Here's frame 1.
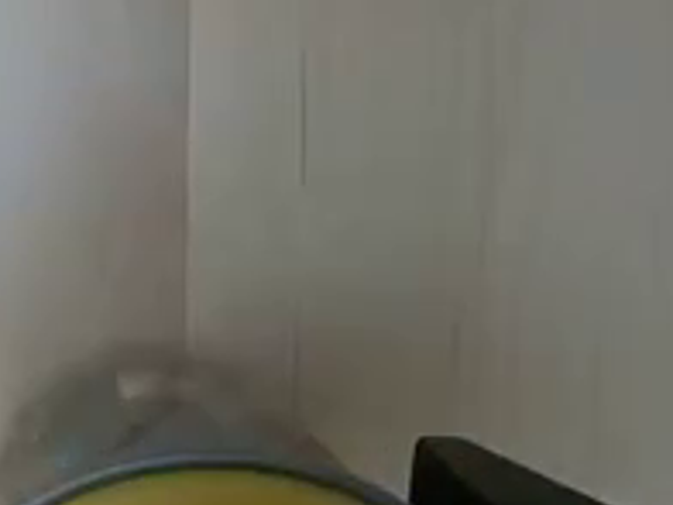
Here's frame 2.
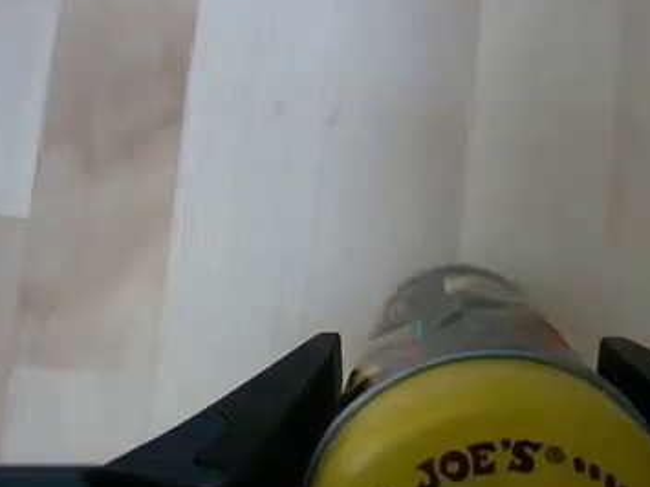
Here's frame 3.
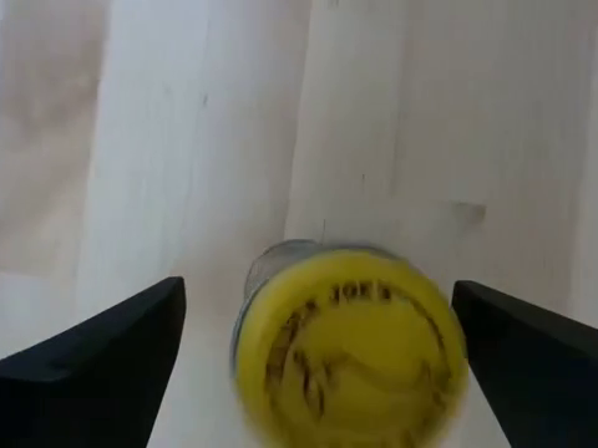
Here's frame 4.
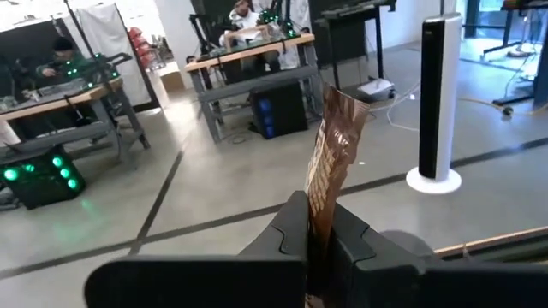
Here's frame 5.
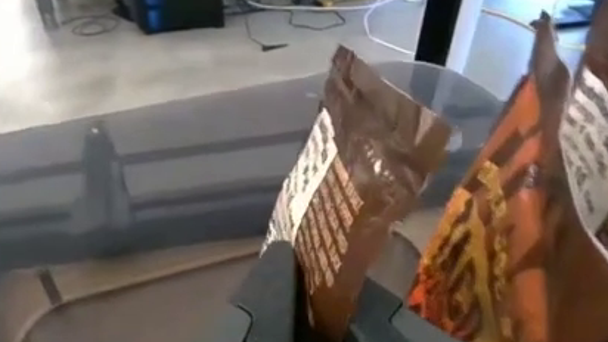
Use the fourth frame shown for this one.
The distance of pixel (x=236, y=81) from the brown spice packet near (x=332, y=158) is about 294.5 cm.
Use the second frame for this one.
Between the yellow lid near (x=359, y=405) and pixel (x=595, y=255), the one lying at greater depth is pixel (x=595, y=255).
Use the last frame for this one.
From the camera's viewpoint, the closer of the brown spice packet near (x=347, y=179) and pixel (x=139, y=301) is the brown spice packet near (x=347, y=179).
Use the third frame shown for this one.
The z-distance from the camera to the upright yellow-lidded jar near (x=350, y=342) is 8.1 cm.
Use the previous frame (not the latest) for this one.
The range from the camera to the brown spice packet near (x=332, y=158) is 8.1 cm.
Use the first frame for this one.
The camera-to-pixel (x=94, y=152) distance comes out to 17.3 cm.
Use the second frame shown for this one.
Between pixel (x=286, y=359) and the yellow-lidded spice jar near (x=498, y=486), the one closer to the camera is the yellow-lidded spice jar near (x=498, y=486).
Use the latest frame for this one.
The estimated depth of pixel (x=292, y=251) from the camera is 10.1 cm.
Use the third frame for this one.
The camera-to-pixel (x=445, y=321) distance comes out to 8.5 cm.
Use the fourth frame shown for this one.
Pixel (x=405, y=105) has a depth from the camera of 264.4 cm.
